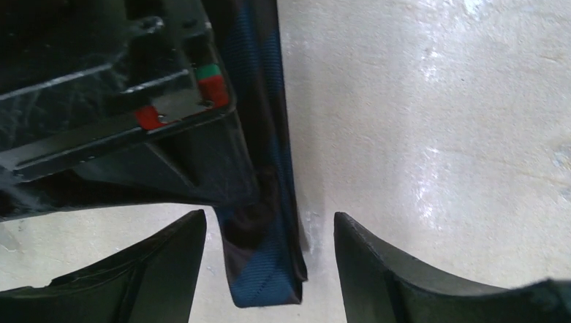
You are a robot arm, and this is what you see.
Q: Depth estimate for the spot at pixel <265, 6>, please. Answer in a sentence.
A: I'd estimate 14.3 cm.
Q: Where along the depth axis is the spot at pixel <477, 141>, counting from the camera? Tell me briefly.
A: Approximately 15.7 cm.
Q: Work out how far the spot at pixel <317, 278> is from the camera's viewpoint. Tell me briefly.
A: 18.6 cm, roughly.
